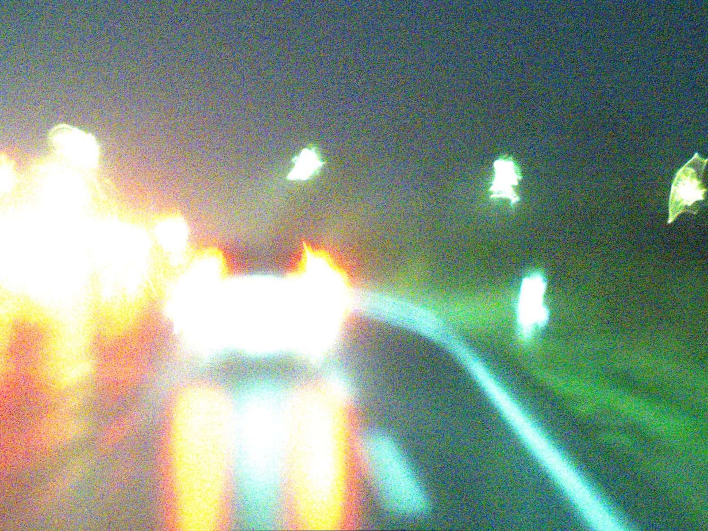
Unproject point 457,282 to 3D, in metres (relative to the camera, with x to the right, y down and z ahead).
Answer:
(3.07, 0.51, 45.18)

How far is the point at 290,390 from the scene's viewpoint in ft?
52.0

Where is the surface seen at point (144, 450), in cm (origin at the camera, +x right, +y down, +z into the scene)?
(-147, 129, 1067)

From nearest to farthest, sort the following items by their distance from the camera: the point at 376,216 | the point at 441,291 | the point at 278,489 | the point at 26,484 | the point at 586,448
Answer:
the point at 26,484 → the point at 586,448 → the point at 278,489 → the point at 441,291 → the point at 376,216

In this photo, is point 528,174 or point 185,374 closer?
point 185,374

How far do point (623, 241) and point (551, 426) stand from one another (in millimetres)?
21202

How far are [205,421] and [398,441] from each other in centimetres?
505

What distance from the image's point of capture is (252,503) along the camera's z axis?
15.7 m

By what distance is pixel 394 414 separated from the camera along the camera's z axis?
482 inches

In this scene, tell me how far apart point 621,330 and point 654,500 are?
1632 centimetres

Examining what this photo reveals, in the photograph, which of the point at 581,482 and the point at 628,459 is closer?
the point at 581,482

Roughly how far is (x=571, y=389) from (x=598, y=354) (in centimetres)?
512

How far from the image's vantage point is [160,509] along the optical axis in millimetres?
8396

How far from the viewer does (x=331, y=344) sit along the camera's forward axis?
1575 cm

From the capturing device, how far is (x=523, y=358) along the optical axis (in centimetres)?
1996

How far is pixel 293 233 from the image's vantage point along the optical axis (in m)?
15.8

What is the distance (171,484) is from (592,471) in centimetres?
261

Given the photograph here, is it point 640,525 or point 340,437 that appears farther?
point 340,437

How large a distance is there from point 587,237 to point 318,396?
21.6 m

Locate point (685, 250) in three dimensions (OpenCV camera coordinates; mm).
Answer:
(6114, -275, 28000)

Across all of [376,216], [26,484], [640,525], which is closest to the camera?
[640,525]

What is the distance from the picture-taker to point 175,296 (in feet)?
51.7

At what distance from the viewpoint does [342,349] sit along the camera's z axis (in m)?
15.8
